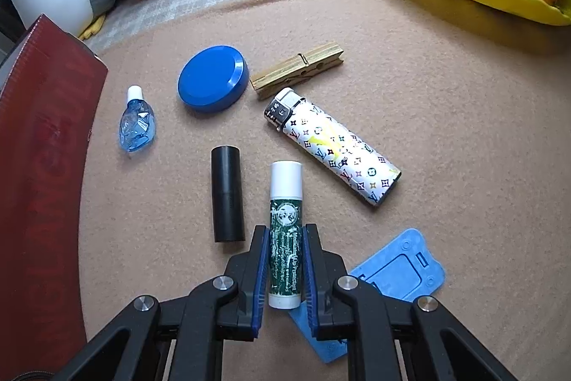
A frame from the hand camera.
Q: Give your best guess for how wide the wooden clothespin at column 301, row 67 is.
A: 0.017 metres
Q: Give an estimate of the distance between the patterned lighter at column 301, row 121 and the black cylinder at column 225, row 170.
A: 0.049 metres
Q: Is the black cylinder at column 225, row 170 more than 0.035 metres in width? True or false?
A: false
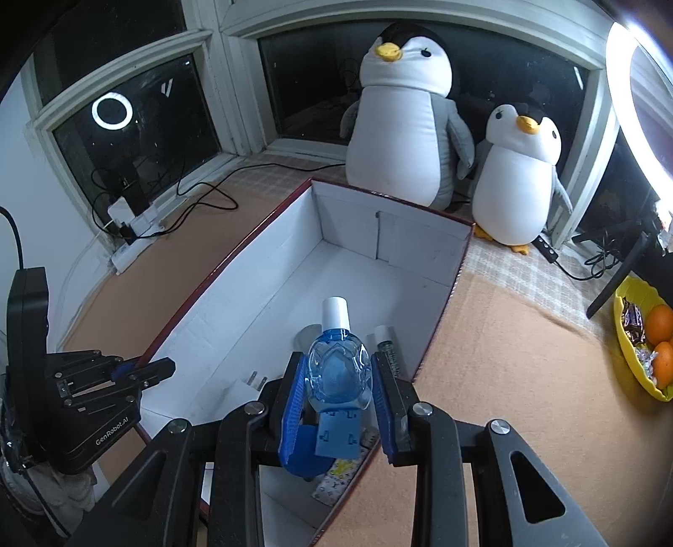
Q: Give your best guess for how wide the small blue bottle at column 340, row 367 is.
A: 0.028 metres
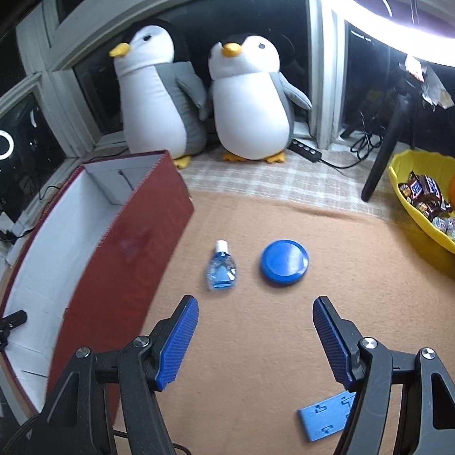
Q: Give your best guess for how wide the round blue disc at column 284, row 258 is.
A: 0.049 metres
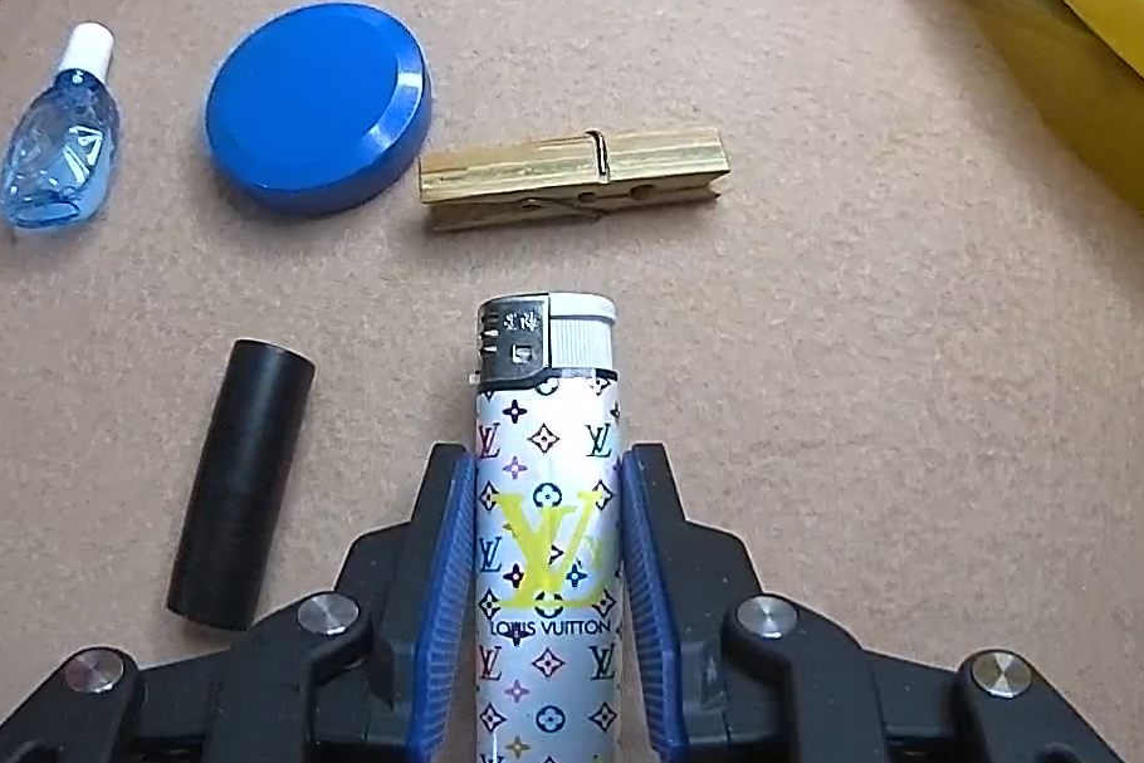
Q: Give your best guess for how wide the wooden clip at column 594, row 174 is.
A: 0.016 metres
